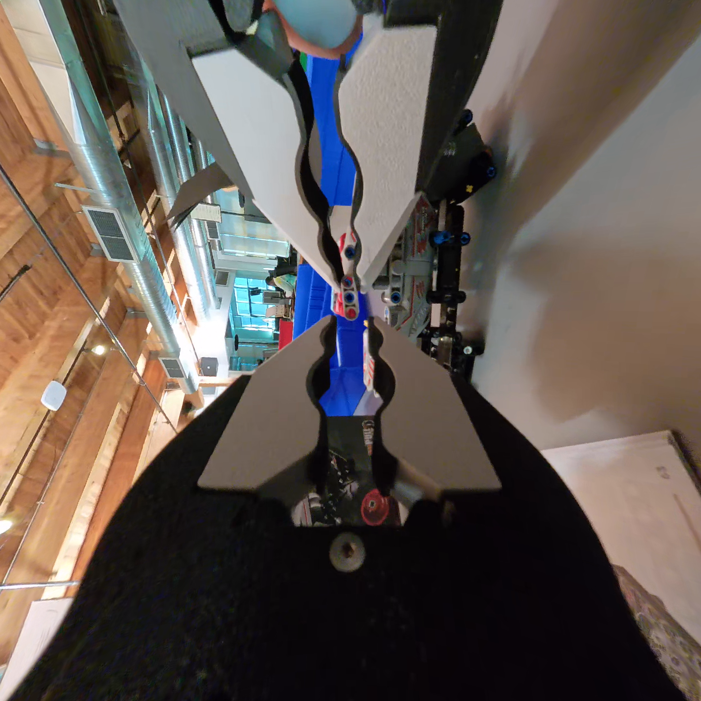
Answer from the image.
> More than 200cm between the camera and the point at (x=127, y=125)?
Yes.
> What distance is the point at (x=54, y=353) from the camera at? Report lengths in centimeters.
313.0cm.
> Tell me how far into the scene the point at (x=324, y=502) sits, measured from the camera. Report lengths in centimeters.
28.2cm.
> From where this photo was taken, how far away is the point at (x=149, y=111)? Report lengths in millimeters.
4245mm.
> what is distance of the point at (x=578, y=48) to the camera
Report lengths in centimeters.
12.9cm.
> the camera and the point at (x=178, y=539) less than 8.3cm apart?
Yes.
